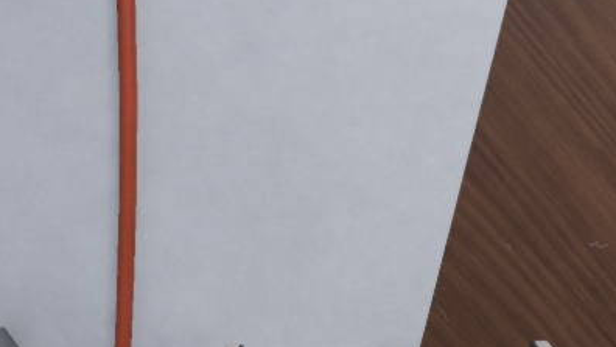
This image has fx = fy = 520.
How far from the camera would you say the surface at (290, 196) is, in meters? Approximately 0.202 meters.
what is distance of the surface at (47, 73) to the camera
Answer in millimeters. Its depth is about 200 millimeters.
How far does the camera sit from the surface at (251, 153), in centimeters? I'd say 20.0 centimeters.
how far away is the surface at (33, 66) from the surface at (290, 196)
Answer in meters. Best guess: 0.107 meters.
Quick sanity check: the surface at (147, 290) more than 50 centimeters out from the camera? nope
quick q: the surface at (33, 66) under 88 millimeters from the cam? nope
